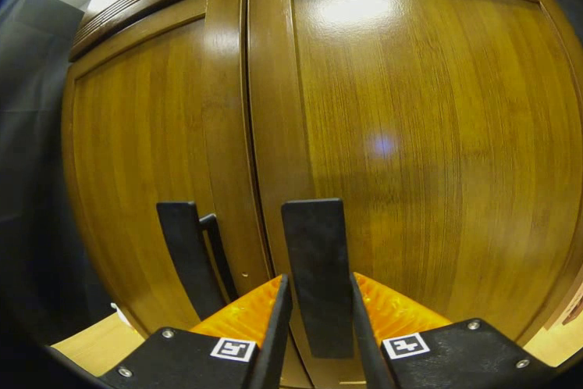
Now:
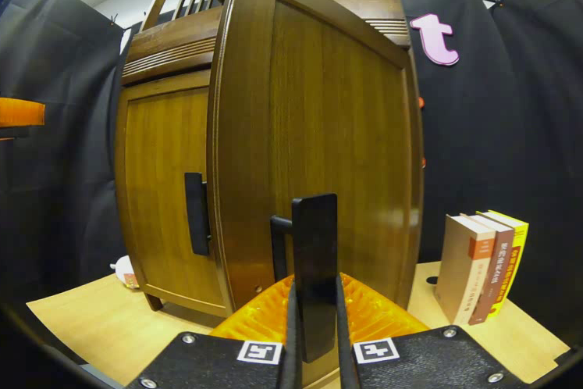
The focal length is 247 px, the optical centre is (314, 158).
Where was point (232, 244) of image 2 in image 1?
moved
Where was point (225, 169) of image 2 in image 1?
moved
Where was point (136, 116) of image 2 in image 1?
[84, 101]
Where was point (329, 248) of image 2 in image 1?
on the gripper
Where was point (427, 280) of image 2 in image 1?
hidden
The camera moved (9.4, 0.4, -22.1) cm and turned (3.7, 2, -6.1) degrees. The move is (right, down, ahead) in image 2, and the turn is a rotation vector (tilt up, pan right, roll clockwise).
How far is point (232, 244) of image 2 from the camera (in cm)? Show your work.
Same point in image 1: it moved, so can't triangulate
Depth ≈ 14.6 cm
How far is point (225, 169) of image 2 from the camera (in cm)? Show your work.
Same point in image 1: it moved, so can't triangulate
Depth ≈ 14.5 cm
